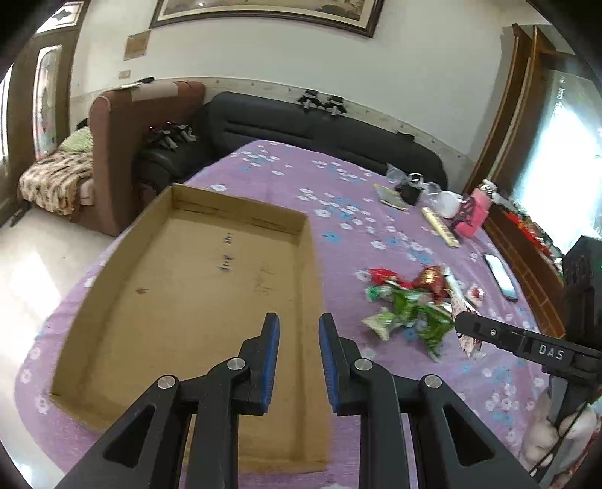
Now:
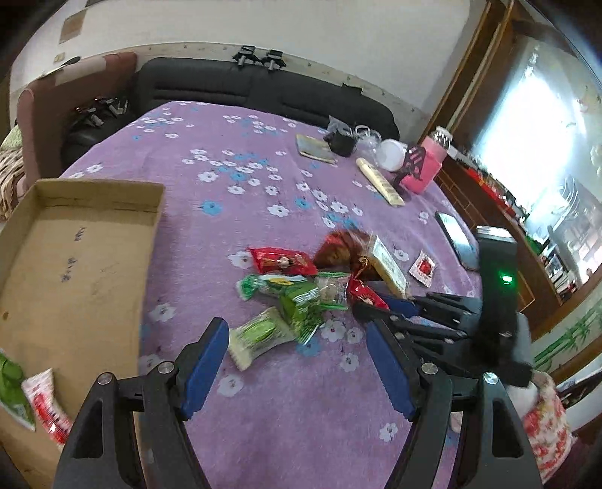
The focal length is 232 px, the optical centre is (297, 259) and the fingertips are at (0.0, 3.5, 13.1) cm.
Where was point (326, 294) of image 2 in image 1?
[420, 301]
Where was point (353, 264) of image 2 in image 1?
[433, 286]
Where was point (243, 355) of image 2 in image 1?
[383, 331]
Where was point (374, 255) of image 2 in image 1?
[447, 281]
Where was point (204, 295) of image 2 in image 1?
[343, 296]
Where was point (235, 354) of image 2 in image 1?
[378, 330]
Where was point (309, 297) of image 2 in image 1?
[414, 300]
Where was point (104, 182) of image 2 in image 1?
[251, 201]
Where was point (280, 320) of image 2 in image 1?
[393, 314]
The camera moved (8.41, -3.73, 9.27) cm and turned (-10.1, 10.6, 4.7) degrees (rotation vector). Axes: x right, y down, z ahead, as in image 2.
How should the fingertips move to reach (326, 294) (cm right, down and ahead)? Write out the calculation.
Same point in image 1: (420, 301)
Lens distortion: too large to triangulate
Estimated depth ≈ 19.9 cm
Right of the camera = (x - centre x) * depth / focal length = (326 - 297) * 19.9 / 232 = 2.5 cm
Down from the camera = (y - centre y) * depth / focal length = (294 - 259) * 19.9 / 232 = 3.0 cm
From the fingertips = (right, down, depth) - fingertips = (2.5, 3.0, 19.9) - (0.0, 3.5, 13.1) = (2.5, -0.5, 6.8) cm
Between the fingers? no
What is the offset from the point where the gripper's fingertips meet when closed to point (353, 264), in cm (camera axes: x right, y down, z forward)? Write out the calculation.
Same point in image 1: (433, 286)
Lens distortion: too large to triangulate
Estimated depth ≈ 24.6 cm
Right of the camera ≈ 6.1 cm
Down from the camera ≈ 0.5 cm
From the fingertips = (right, down, depth) - fingertips = (6.1, 0.5, 24.6) - (0.0, 3.5, 13.1) = (6.1, -3.0, 11.5) cm
Between the fingers? no
